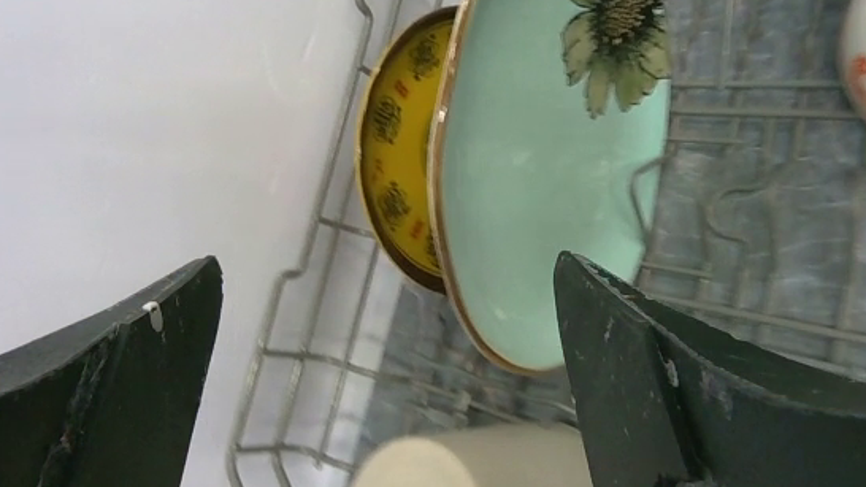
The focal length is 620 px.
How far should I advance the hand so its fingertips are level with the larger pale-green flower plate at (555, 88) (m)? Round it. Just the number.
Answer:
0.12
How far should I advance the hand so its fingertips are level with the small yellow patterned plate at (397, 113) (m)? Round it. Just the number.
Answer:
0.15
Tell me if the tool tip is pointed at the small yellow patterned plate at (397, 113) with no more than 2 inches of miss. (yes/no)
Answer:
no
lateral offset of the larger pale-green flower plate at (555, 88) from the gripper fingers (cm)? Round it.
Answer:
right: 7
